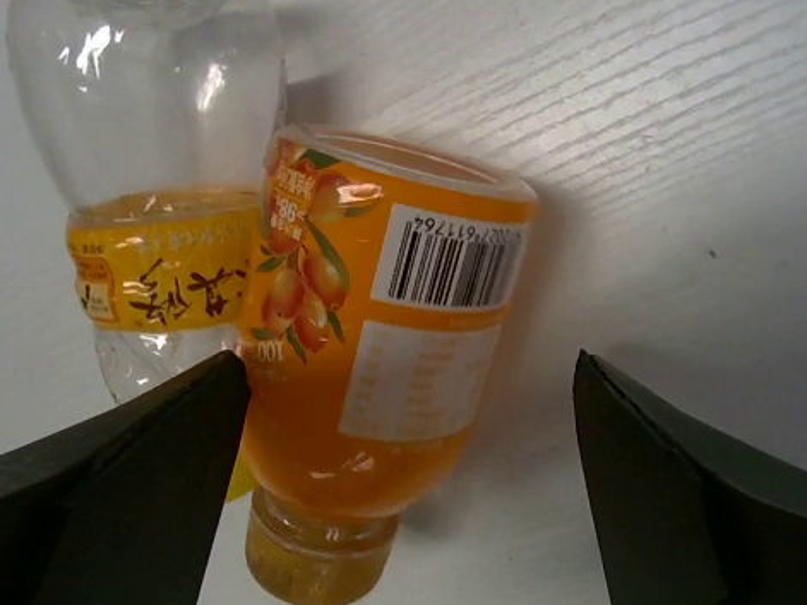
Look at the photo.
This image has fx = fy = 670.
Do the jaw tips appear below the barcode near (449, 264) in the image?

yep

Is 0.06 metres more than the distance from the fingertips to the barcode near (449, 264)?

yep

